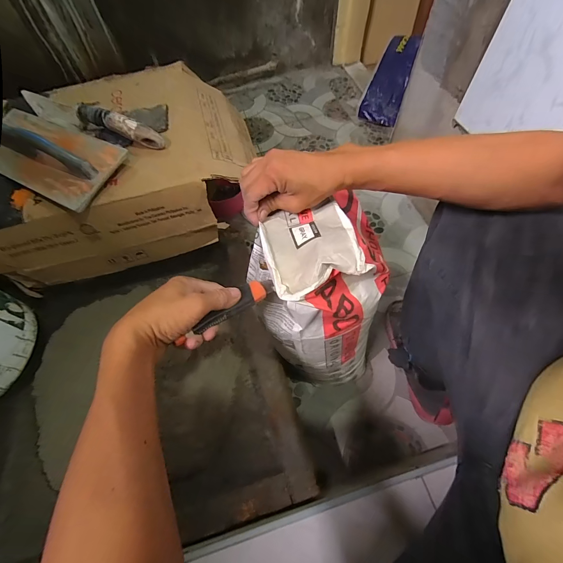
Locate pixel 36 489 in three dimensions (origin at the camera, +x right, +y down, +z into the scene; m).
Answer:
(-0.448, 0.381, 0.542)

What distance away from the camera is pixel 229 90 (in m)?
1.244

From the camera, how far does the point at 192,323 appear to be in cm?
30.7

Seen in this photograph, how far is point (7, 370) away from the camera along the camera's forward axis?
1.807 ft

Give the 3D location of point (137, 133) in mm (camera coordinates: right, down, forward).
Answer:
(-272, -279, 558)

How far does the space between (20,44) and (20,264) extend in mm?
966

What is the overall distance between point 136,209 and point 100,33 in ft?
3.248

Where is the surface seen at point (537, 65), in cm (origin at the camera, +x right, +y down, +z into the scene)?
(44.7, -37.7, 51.8)

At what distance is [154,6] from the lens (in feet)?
3.391

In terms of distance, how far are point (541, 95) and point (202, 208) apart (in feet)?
2.131

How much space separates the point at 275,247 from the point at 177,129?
0.414 m

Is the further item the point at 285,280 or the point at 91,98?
the point at 91,98

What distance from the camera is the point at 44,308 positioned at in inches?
27.90

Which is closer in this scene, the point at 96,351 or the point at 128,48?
the point at 96,351

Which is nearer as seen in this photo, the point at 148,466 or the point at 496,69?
the point at 148,466

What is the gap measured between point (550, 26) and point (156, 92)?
74.4 centimetres

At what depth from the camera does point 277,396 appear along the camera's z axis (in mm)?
563

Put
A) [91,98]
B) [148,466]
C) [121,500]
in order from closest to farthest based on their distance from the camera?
1. [121,500]
2. [148,466]
3. [91,98]

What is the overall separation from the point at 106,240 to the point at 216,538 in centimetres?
55.0

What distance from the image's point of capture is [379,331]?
2.483ft

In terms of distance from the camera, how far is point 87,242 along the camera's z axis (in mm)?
573

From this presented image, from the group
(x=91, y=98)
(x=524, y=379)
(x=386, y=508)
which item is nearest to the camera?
(x=524, y=379)

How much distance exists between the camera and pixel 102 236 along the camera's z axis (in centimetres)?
57.2
